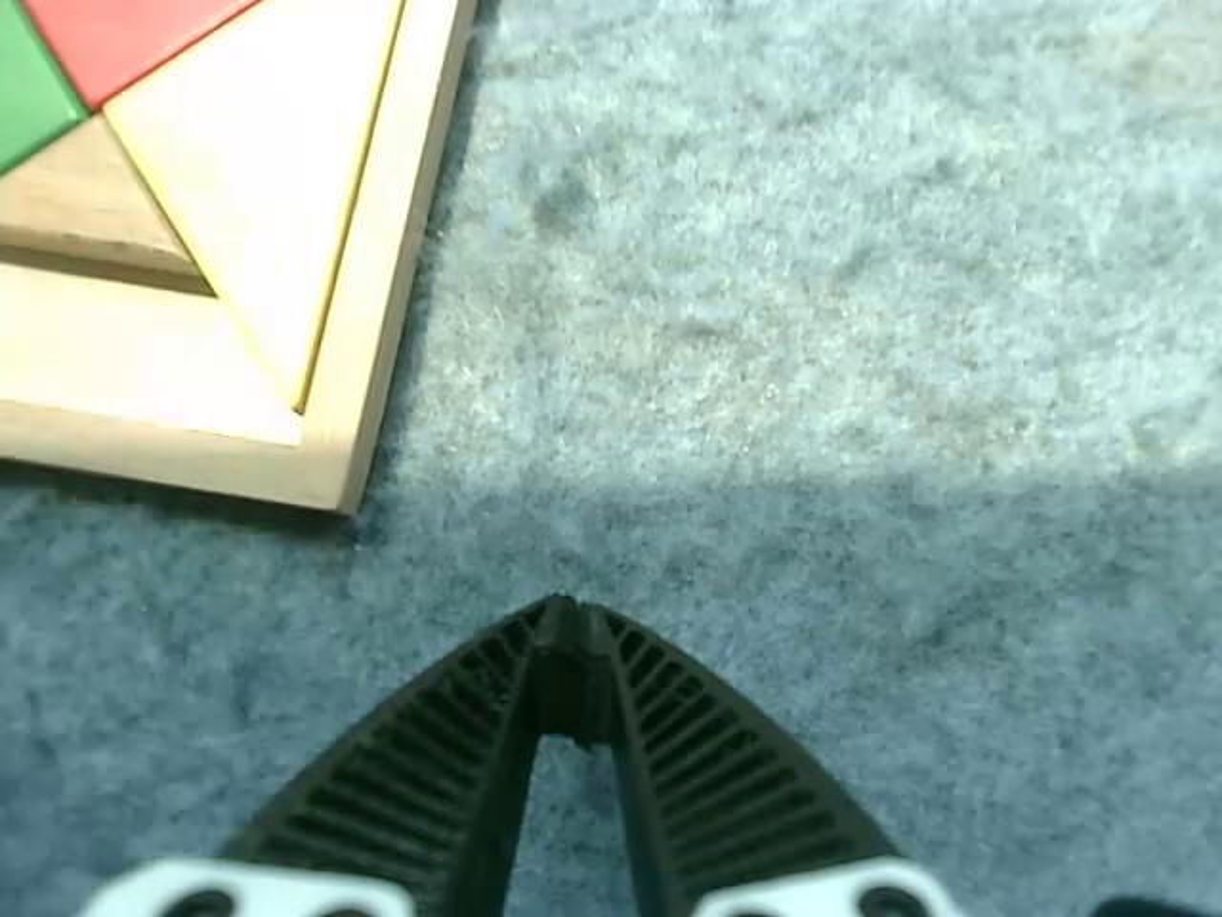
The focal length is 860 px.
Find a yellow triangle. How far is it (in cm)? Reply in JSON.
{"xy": [243, 134], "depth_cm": 14.9}
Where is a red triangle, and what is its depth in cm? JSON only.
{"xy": [107, 42], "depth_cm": 15.4}
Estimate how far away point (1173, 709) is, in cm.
13.2
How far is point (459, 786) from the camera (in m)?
0.090
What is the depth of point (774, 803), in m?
0.088
